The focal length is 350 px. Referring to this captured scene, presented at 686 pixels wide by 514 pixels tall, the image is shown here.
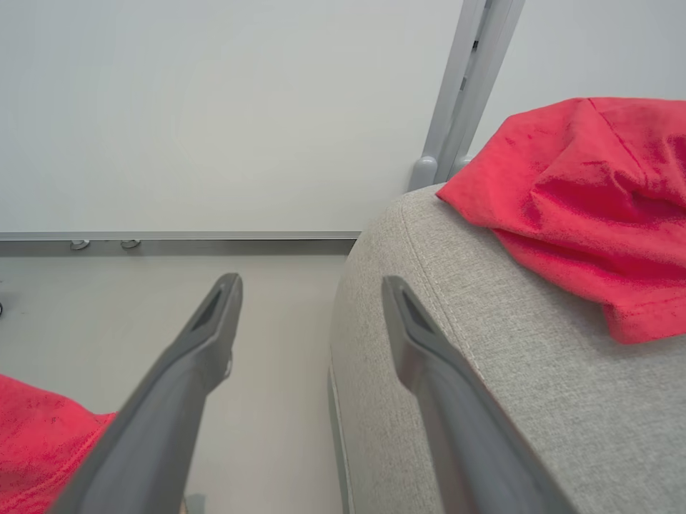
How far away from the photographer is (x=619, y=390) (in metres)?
0.179

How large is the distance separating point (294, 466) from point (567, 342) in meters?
0.375

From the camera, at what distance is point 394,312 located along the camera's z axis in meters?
0.096

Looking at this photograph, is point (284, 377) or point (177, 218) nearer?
point (284, 377)

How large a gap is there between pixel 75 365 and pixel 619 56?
94.3 cm

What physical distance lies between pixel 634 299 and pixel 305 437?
41.2 cm

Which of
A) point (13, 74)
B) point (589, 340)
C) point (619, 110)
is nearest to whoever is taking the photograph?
point (589, 340)

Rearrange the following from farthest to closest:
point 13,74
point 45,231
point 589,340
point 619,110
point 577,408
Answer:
point 45,231
point 13,74
point 619,110
point 589,340
point 577,408

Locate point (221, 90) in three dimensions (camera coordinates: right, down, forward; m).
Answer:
(-0.173, -0.240, 0.479)

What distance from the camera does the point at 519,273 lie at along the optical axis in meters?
0.238

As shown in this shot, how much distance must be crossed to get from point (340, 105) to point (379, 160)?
0.385ft

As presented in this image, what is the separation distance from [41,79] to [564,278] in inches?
25.04

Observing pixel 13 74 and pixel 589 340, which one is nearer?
pixel 589 340

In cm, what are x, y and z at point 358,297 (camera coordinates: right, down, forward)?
(1.3, 3.6, 31.7)

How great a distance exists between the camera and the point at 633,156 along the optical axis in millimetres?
212

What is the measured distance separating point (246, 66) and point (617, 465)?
531 mm

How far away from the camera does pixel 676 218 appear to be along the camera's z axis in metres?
0.206

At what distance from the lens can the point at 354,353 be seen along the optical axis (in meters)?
0.310

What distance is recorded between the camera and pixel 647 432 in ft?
0.538

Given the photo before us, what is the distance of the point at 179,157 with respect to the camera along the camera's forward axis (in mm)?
534

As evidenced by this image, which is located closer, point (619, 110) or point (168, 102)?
point (619, 110)

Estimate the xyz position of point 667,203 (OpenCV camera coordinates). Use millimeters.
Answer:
(179, -30, 209)

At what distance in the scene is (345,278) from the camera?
36.9 centimetres
